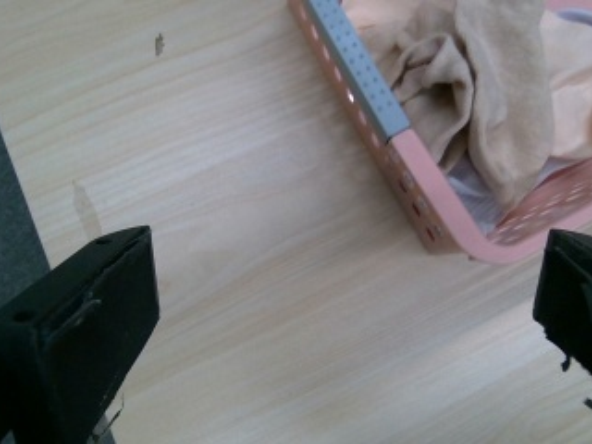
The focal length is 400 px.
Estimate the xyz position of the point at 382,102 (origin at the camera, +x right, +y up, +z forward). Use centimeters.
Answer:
(3.6, 4.9, 16.4)

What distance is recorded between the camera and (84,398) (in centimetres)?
6.7

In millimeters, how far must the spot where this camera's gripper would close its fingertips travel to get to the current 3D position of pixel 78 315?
68

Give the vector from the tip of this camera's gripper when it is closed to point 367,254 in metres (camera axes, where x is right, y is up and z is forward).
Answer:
(0.028, -0.013, 0.124)

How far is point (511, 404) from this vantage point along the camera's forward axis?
22.2 centimetres

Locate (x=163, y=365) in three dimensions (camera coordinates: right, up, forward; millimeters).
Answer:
(-74, -81, 227)

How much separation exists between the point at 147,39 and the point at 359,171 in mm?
163

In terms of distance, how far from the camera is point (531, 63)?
0.210 meters

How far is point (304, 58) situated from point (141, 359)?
0.208 meters

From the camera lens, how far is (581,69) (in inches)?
8.72

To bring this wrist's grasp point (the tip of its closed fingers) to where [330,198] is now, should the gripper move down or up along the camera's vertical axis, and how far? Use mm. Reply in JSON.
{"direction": "up", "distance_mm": 20}

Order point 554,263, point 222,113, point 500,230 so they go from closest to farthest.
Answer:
point 554,263 → point 500,230 → point 222,113

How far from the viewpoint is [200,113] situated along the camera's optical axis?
0.253 m

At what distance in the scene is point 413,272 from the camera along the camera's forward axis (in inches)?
9.22

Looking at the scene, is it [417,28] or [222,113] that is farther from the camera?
[222,113]

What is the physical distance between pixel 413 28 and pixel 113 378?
0.234 metres

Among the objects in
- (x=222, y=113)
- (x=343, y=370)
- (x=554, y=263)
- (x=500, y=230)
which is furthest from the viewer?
(x=222, y=113)

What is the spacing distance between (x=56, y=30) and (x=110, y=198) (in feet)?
0.400

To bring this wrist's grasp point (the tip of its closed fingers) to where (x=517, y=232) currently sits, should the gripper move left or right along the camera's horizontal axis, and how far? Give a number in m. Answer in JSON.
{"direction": "right", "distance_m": 0.087}

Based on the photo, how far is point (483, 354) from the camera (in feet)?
0.743

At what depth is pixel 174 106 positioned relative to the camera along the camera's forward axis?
0.254m

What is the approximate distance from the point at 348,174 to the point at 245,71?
0.095 meters

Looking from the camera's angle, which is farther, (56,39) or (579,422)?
(56,39)

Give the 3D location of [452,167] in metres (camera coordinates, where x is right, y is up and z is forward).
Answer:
(0.088, 0.031, 0.222)

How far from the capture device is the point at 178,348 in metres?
0.229

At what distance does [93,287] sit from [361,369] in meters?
0.187

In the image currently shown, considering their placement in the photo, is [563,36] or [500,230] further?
[563,36]
